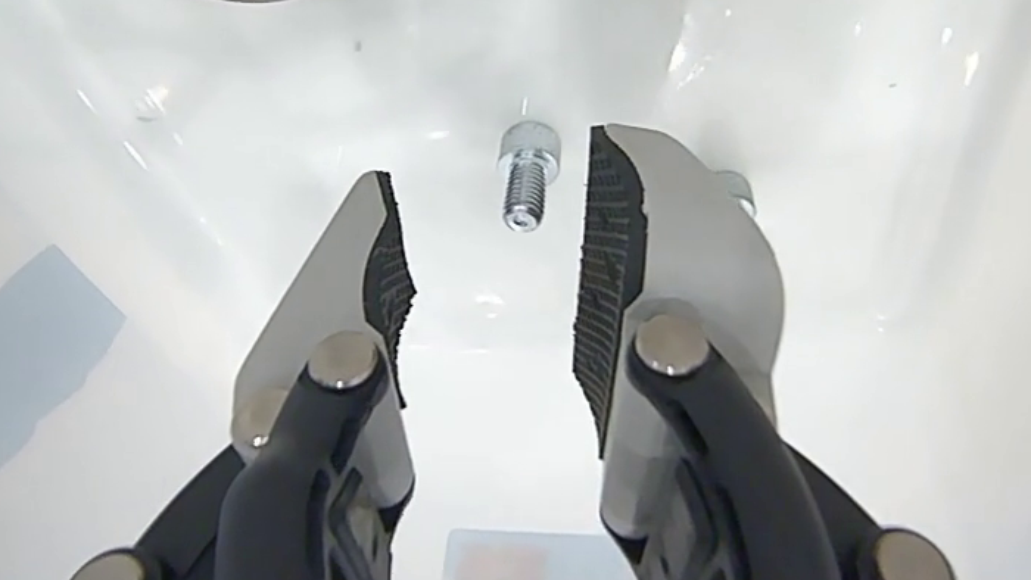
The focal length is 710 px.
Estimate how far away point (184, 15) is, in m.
0.130
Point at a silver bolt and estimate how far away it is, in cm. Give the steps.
Position in the image: (529, 149)
Edges: (528, 121), (528, 231)
Size in pixels = 231 - 121 = 110 px
True size ≈ 2.2 cm
Distance from the camera = focal length · true size / size in pixels = 710 · 2.2 / 110 = 14.2 cm
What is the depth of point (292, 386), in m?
0.086
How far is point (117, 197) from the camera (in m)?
0.168
